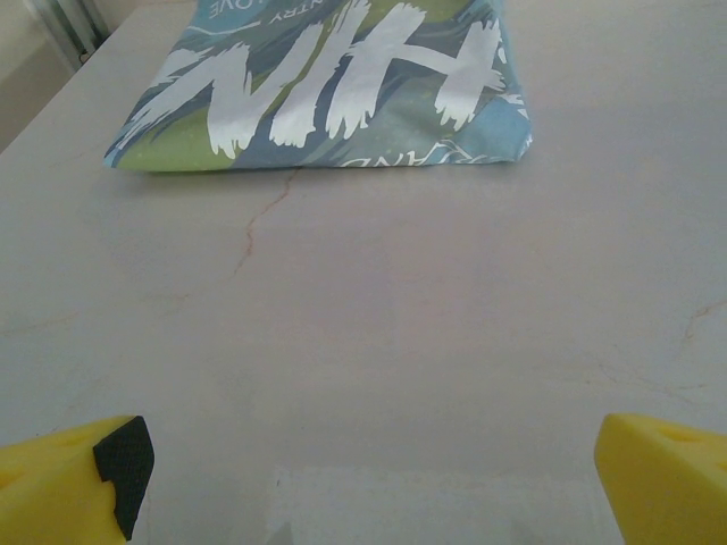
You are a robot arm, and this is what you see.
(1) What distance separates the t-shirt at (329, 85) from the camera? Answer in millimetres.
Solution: 212 millimetres
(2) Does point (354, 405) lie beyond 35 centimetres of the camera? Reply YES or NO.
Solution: NO
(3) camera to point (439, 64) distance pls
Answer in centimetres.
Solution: 22.0 centimetres
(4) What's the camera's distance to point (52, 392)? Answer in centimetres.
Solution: 17.0 centimetres
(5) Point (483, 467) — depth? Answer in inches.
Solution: 5.5 inches
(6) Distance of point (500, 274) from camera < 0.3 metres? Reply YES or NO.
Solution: YES
